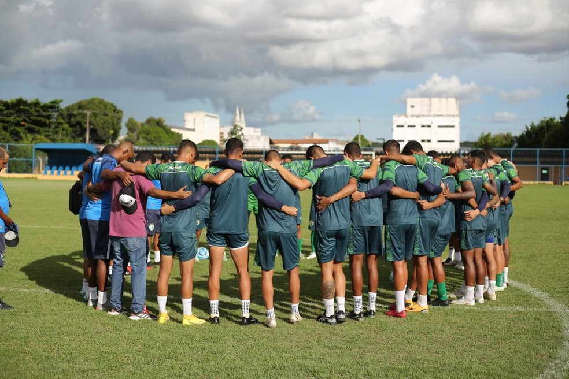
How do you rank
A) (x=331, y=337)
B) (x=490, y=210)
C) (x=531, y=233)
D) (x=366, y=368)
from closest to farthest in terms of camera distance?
(x=366, y=368) → (x=331, y=337) → (x=490, y=210) → (x=531, y=233)

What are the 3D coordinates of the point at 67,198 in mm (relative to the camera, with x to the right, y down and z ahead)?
(-11819, 489, 29750)

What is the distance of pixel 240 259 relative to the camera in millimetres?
6902

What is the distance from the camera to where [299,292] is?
880 cm

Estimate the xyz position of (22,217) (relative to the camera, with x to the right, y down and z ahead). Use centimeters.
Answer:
(-939, 101, 1956)

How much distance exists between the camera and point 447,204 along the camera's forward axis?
8.02m

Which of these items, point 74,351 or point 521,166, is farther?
point 521,166

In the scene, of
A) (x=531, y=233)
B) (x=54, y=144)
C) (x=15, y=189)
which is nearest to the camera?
(x=531, y=233)

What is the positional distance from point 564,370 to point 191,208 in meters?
4.43

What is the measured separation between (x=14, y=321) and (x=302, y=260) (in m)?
6.30

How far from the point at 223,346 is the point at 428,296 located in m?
3.78

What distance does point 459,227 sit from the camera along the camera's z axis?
323 inches

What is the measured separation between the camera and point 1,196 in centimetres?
737

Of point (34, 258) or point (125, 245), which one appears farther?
point (34, 258)

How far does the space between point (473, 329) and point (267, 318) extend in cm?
253

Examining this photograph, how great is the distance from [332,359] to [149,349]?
194 centimetres

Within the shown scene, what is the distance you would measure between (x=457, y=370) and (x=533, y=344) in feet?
4.41

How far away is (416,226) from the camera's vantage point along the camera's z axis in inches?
293

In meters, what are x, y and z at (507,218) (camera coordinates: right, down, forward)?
(3.81, 0.50, 9.31)

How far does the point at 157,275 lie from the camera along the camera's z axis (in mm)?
10234

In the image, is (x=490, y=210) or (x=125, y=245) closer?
(x=125, y=245)

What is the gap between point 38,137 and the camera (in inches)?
2803

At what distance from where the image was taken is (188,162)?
6875mm
